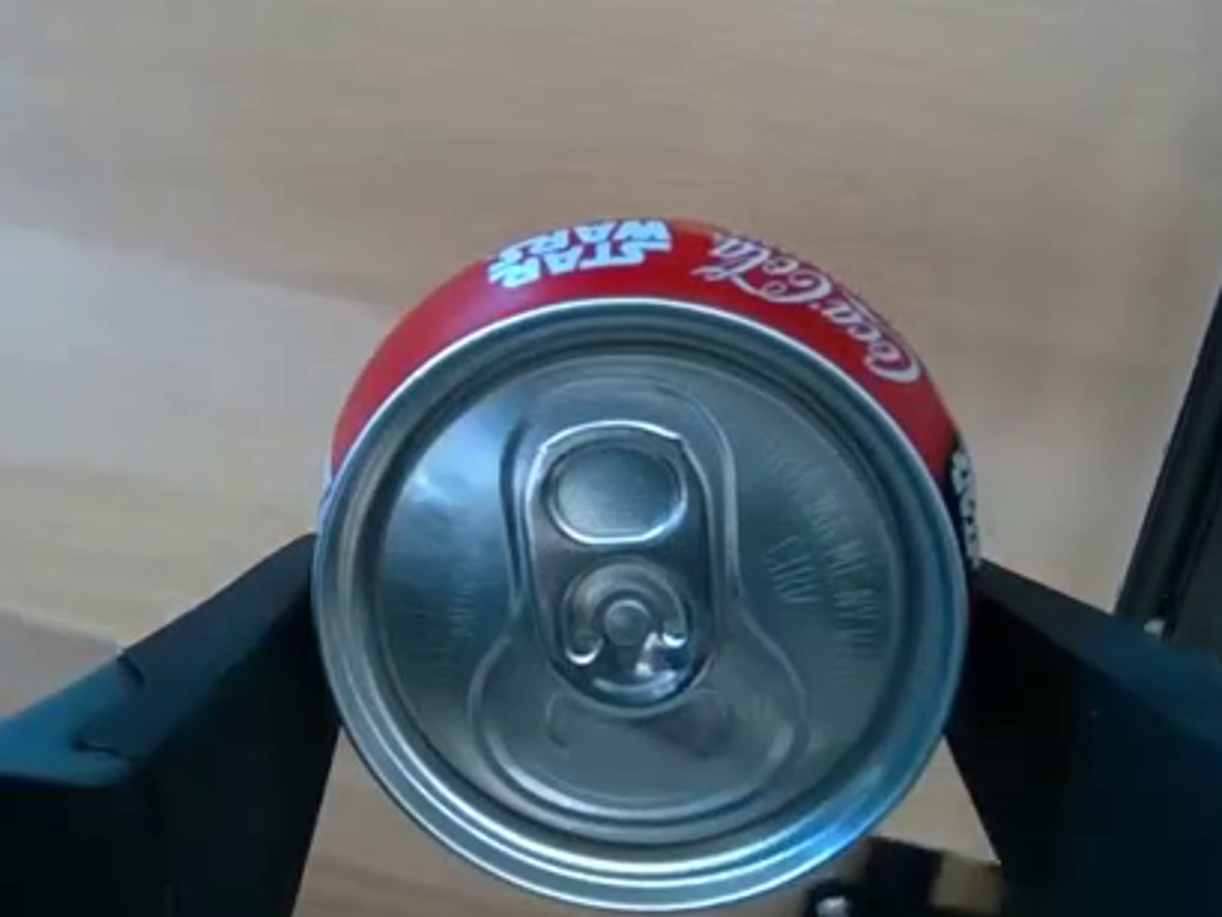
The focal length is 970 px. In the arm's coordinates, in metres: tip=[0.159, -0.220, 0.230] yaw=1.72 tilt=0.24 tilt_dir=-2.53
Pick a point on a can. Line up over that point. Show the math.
Can: at (649, 551)
Spot straight below the gripper: (659, 581)
Gap right in the picture ~ 0.000 m
Gap up in the picture ~ 0.011 m
Picture right, in the arm's axes = (cos(yaw), sin(yaw)) = (cos(1.72), sin(1.72)) = (-0.149, 0.989)
Picture up, in the arm's axes = (-sin(yaw), cos(yaw)) = (-0.989, -0.149)
Move = gap right * picture right + gap up * picture up = 0.000 * (-0.149, 0.989) + 0.011 * (-0.989, -0.149) = (-0.011, -0.002) m
Goal = tip + move = (0.159, -0.220) + (-0.011, -0.002) = (0.148, -0.222) m
Length of the move = sqrt((-0.011)**2 + (-0.002)**2) = 0.011 m
Lined up to begin with (within 0.02 m)? 0.011 < 0.02, so yes
